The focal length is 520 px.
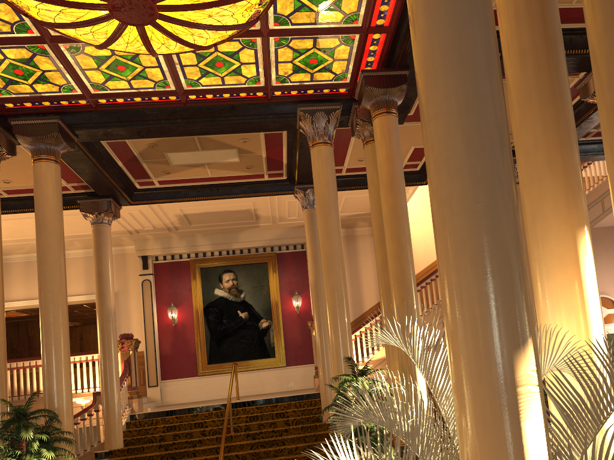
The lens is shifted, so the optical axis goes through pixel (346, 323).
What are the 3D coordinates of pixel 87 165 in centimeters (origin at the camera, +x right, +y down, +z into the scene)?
(-446, -267, 886)

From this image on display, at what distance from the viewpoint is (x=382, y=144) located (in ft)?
23.1

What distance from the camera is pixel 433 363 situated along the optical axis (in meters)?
2.50

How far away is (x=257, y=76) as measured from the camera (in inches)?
288

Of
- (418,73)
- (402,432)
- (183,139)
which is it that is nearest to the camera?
(418,73)

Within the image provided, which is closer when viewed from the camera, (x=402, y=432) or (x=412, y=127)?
(x=402, y=432)

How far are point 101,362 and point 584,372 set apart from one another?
32.4 feet

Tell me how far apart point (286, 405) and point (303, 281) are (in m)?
5.41

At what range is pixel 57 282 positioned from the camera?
23.6 ft

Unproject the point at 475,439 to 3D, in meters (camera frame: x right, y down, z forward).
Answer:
(0.49, 0.44, 1.97)

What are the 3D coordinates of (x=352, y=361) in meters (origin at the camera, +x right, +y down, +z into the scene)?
(0.07, 0.51, 6.92)

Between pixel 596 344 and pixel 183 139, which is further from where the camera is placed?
pixel 183 139

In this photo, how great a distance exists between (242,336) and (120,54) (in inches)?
378

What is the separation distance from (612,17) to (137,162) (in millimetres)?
9147

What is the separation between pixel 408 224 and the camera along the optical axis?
7.00m

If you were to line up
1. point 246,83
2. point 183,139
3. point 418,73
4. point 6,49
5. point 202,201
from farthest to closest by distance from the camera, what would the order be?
point 202,201 > point 183,139 > point 246,83 > point 6,49 > point 418,73

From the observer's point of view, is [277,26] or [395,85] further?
[395,85]

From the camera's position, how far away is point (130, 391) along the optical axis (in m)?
11.4

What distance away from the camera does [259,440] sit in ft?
33.2

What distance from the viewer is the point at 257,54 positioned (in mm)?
6811

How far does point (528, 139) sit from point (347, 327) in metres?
4.81

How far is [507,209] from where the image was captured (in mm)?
2004

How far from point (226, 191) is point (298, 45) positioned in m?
4.95
